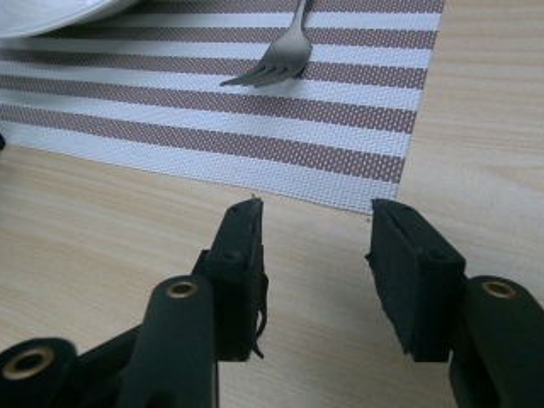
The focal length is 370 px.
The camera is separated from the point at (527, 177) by 13 centimeters.
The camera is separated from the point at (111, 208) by 17 centimeters.
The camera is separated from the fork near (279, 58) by 18 centimeters.
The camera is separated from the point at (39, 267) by 17 centimeters.
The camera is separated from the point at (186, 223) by 16 centimeters.
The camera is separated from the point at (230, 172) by 16 centimeters.
